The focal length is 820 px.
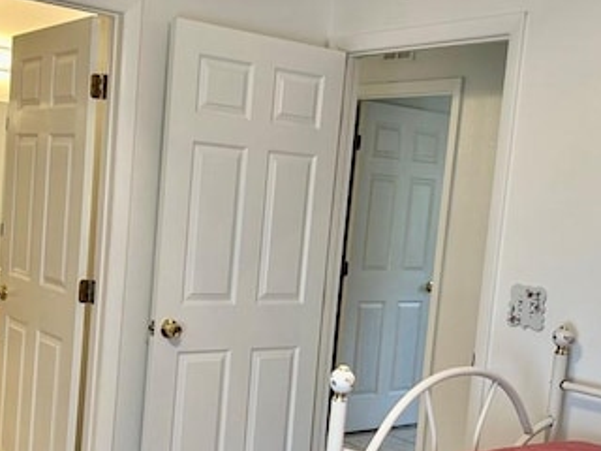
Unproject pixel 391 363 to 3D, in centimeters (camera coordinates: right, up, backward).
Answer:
(55, -84, -502)

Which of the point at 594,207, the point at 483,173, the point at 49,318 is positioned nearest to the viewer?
the point at 594,207

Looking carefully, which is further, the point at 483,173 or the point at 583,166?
the point at 483,173

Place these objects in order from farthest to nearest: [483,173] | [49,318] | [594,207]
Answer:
[483,173] > [49,318] > [594,207]

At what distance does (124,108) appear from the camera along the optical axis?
2786 millimetres

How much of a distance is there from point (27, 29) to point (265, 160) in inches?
77.3

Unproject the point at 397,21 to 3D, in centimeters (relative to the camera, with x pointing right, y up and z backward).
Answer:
(35, 76, -315)

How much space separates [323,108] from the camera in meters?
3.17

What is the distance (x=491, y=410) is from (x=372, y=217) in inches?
85.6

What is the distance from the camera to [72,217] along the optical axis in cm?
290

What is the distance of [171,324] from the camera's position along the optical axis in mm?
2825

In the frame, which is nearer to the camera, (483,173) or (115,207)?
(115,207)

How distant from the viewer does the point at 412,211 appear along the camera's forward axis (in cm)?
501

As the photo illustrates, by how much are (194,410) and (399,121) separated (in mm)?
2527

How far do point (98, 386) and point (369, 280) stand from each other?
233cm

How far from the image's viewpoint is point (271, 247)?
3.07 m

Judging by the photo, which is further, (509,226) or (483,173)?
(483,173)

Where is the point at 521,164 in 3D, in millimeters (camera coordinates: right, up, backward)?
(702, 192, -2731)

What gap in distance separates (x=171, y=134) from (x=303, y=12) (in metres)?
0.84

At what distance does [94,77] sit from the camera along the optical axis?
9.28 ft

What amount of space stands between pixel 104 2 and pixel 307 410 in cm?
172

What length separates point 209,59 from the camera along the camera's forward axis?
2.85 meters

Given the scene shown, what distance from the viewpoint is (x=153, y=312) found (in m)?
2.82
